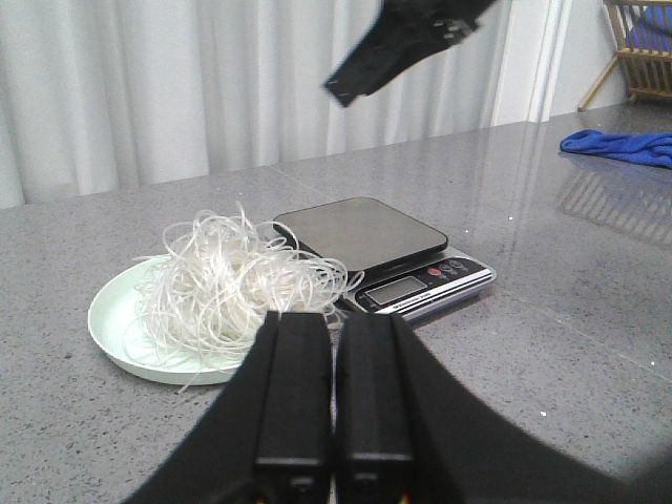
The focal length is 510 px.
If you measured from the camera, how much farther would the spot at pixel [649, 128] be than the spot at pixel [276, 165] (millimetres)? Tell me briefly.
=> Roughly 322 mm farther from the camera.
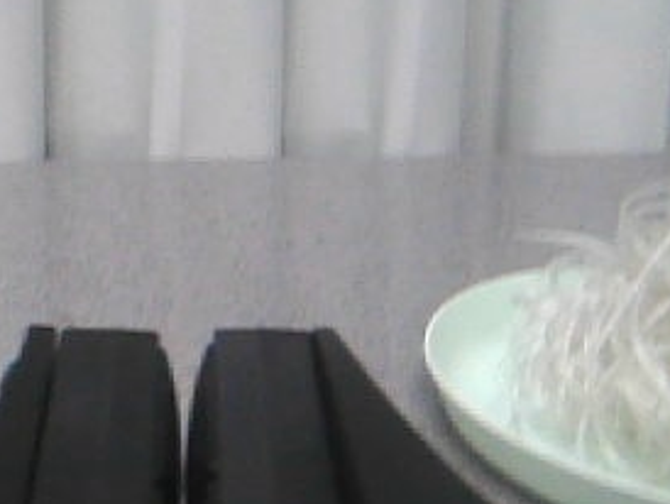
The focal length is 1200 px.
If you measured from the camera, how much farther would the spot at pixel [167, 311] be than the spot at pixel [228, 370] (millimetres)? Tell me briefly.
=> Roughly 389 mm farther from the camera.
